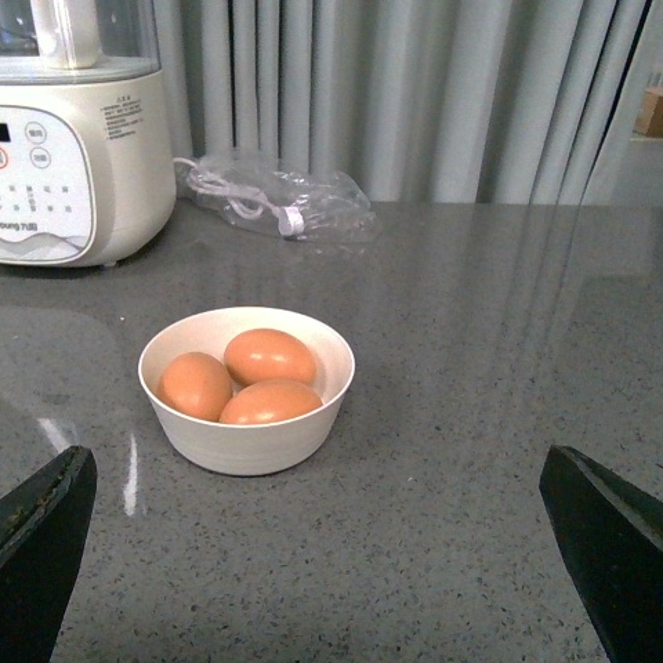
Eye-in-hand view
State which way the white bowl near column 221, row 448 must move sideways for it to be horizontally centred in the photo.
right
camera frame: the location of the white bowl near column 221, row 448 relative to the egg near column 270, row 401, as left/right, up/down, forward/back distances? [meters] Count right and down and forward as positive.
-0.024, 0.023, -0.006
